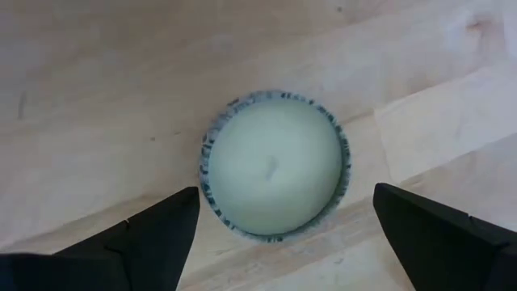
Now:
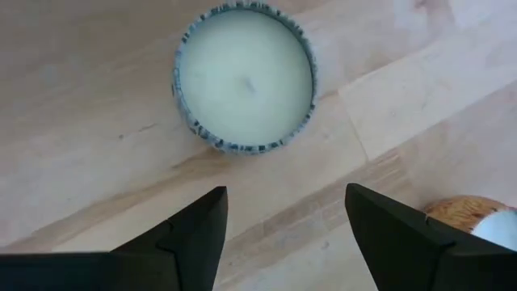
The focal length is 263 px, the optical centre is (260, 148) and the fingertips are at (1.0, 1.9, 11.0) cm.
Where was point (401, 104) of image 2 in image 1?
[435, 131]
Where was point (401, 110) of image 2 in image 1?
[432, 137]
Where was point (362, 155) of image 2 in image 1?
[387, 179]
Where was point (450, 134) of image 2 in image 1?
[478, 165]
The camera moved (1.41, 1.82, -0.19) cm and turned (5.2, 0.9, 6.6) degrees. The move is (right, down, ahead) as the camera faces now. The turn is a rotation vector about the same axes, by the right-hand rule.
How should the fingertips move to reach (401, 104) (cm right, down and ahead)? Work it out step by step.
In image 1: (435, 131)
Lens distortion: small
With the camera's turn undone = (435, 131) rotated by (-5.2, -0.9, -6.6) degrees = (427, 135)
Shift in y = 135 - 104 = 31 px
Pixels from centre = 135 - 148 = -13 px
Depth = (focal length * move down - pixels from centre * move ahead) / shift = (263 * 1.82 - (-13) * (-0.19)) / 31 = (478.66 - 2.47) / 31 = 476.19 / 31 = 15.4 cm
Right of the camera = (x - centre x) * depth / focal length = (401 - 260) * 15.4 / 263 = 8.3 cm
Down from the camera = (y - centre y) * depth / focal length = (104 - 148) * 15.4 / 263 = -2.6 cm
From the fingertips = (right, down, depth) - fingertips = (8.3, -2.6, 15.4) - (1.0, 1.9, 11.0) = (7.3, -4.5, 4.4) cm
Between the fingers? no
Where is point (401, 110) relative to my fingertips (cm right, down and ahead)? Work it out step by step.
In image 1: (432, 137)
Lens distortion: small
With the camera's turn undone = (432, 137) rotated by (-5.2, -0.9, -6.6) degrees = (425, 142)
Shift in y = 142 - 110 = 32 px
Pixels from centre = 142 - 148 = -6 px
Depth = (focal length * move down - pixels from centre * move ahead) / shift = (263 * 1.82 - (-6) * (-0.19)) / 32 = (478.66 - 1.14) / 32 = 477.52 / 32 = 14.9 cm
Right of the camera = (x - centre x) * depth / focal length = (401 - 260) * 14.9 / 263 = 8.0 cm
Down from the camera = (y - centre y) * depth / focal length = (110 - 148) * 14.9 / 263 = -2.2 cm
From the fingertips = (right, down, depth) - fingertips = (8.0, -2.2, 14.9) - (1.0, 1.9, 11.0) = (7.0, -4.1, 3.9) cm
Between the fingers? no
